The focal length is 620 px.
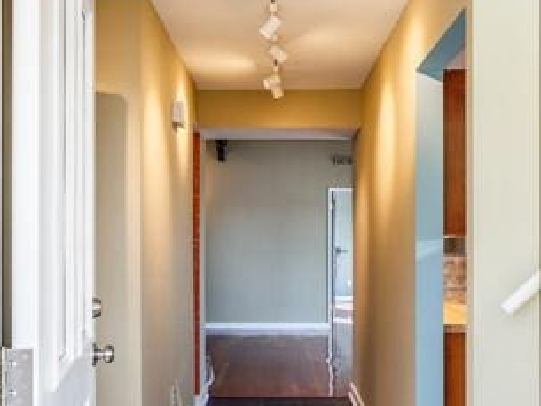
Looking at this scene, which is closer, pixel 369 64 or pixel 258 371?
pixel 369 64

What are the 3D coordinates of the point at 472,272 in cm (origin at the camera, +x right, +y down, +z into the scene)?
(64, 22, 197)

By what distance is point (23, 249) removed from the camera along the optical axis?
1.10 m

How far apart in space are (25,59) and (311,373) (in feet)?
17.4

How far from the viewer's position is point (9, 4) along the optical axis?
1.11m

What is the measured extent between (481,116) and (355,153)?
3.34m

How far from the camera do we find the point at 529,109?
1.97 m

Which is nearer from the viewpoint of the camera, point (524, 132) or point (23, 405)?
point (23, 405)

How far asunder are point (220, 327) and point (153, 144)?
5.57 meters

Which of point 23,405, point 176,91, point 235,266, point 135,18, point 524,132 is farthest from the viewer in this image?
point 235,266

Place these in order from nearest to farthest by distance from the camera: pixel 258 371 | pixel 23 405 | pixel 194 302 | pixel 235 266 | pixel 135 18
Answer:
pixel 23 405, pixel 135 18, pixel 194 302, pixel 258 371, pixel 235 266

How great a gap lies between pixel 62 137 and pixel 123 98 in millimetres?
1558

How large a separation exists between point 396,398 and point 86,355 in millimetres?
2105

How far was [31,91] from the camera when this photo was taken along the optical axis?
1116 mm

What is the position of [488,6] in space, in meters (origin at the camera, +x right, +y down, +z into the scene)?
(0.68, -0.61, 1.96)

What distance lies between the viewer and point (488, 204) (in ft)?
6.45

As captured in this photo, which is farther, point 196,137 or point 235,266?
point 235,266

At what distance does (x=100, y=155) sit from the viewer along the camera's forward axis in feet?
9.43

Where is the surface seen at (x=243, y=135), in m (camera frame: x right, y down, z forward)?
(-0.25, -0.64, 5.95)

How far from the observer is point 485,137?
6.46 ft

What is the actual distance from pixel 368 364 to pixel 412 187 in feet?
5.91

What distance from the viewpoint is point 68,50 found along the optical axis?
4.71ft

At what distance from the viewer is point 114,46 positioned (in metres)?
2.89
